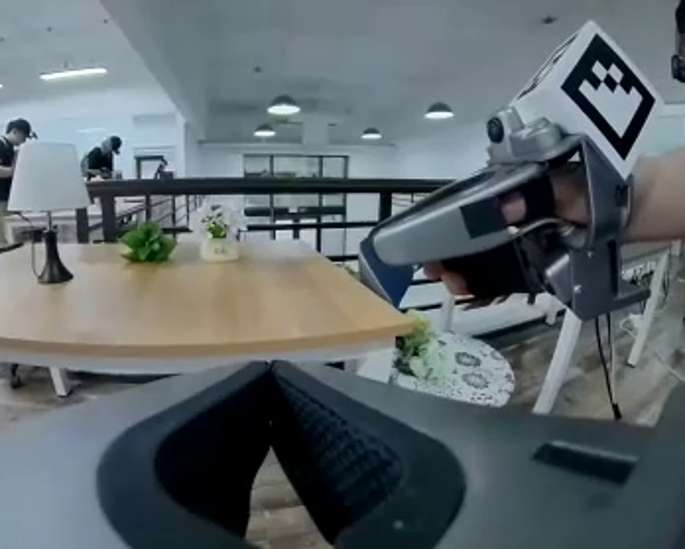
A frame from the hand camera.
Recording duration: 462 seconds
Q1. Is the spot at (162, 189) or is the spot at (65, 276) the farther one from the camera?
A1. The spot at (162, 189) is the farther one.

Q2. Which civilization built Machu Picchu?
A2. The Inca.

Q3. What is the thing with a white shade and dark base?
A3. It is a table lamp.

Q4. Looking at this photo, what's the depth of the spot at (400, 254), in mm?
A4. I'd estimate 186 millimeters.

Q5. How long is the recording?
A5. The recording is 462 seconds long.

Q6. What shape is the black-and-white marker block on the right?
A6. Roughly a cube.

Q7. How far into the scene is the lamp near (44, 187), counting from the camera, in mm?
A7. 450 millimeters or so.

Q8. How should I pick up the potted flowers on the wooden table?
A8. Gently, by the pot, keeping it upright.

